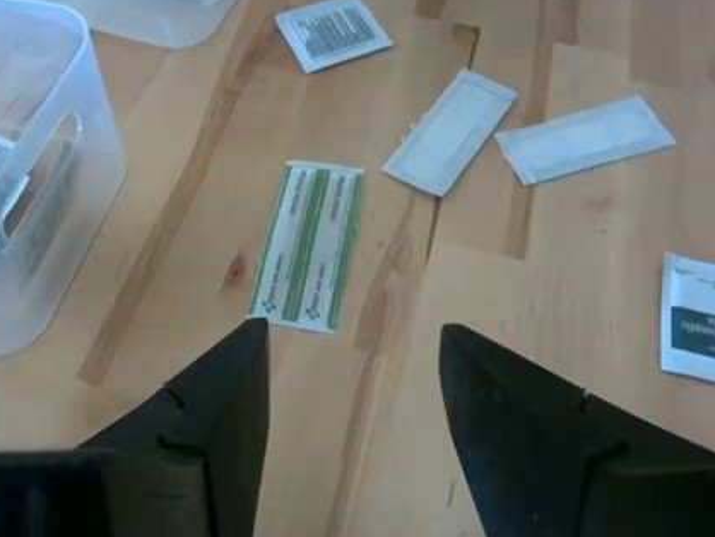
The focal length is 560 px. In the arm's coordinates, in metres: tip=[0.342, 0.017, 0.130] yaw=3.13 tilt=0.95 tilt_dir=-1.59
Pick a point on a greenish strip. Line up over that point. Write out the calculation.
Greenish strip: pixel (308, 235)
Where the gripper would land: (334, 480)
Offset right in the image ≈ -0.010 m
Offset up in the image ≈ 0.109 m
Image right, in the arm's axes = (cos(yaw), sin(yaw)) = (cos(3.13), sin(3.13)) = (-1.000, 0.012)
Image up, in the arm's axes = (-sin(yaw), cos(yaw)) = (-0.012, -1.000)
Move = offset right × image right + offset up × image up = -0.010 × (-1.000, 0.012) + 0.109 × (-0.012, -1.000) = (0.009, -0.109) m
Target = tip + move = (0.342, 0.017) + (0.009, -0.109) = (0.351, -0.092) m
Distance to move = √(0.009² + (-0.109)²) = 0.109 m
Already lined up (within 0.02 m)? 0.109 ≥ 0.02, so no
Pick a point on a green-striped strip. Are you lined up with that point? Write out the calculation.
Green-striped strip: pixel (284, 182)
Where the gripper would land: (334, 480)
Offset right in the image ≈ -0.023 m
Offset up in the image ≈ 0.140 m
Image right, in the arm's axes = (cos(yaw), sin(yaw)) = (cos(3.13), sin(3.13)) = (-1.000, 0.012)
Image up, in the arm's axes = (-sin(yaw), cos(yaw)) = (-0.012, -1.000)
Move = offset right × image right + offset up × image up = -0.023 × (-1.000, 0.012) + 0.140 × (-0.012, -1.000) = (0.021, -0.140) m
Target = tip + move = (0.342, 0.017) + (0.021, -0.140) = (0.363, -0.123) m
Distance to move = √(0.021² + (-0.140)²) = 0.142 m
Lined up (within 0.02 m)? 0.142 ≥ 0.02, so no
